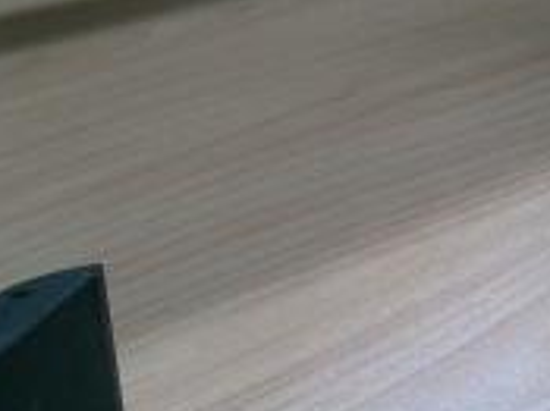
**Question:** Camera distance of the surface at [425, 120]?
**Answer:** 17.2 centimeters

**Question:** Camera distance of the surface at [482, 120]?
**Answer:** 17.0 centimeters

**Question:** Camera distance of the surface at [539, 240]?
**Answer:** 13.3 centimeters

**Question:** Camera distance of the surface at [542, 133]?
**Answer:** 16.3 centimeters

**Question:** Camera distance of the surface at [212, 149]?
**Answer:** 17.1 centimeters

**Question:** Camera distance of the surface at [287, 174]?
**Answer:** 16.0 centimeters

